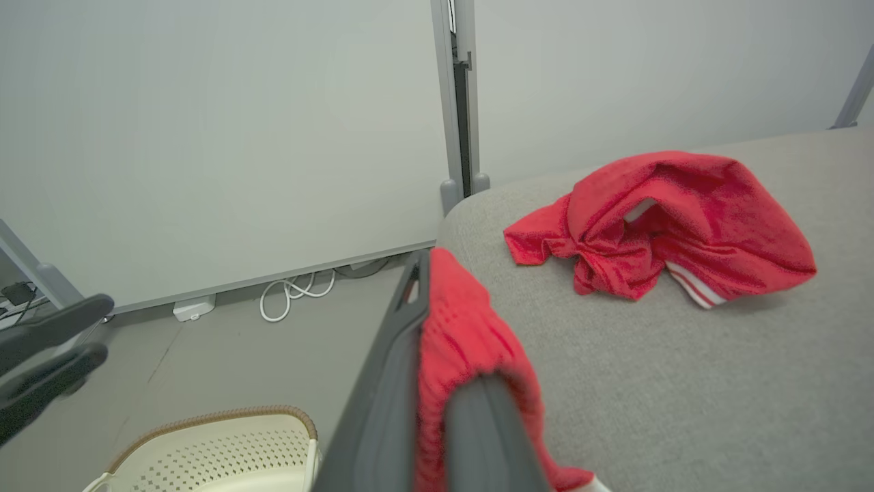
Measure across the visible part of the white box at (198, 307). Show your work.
Physical span ≈ 9.9 cm
Opposite edges: (174, 313), (214, 304)
Span in the image = √((214 − 174)² + (313 − 304)²) = 41 px
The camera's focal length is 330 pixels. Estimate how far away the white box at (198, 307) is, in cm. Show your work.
Depth = focal length × physical span ÷ span in the image = 330 × 9.9 ÷ 41 = 79.7 cm
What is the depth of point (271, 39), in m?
0.566
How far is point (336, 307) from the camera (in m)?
0.824
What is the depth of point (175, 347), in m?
0.778
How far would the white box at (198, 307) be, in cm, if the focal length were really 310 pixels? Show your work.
Depth = focal length × physical span ÷ span in the image = 310 × 9.9 ÷ 41 = 74.9 cm
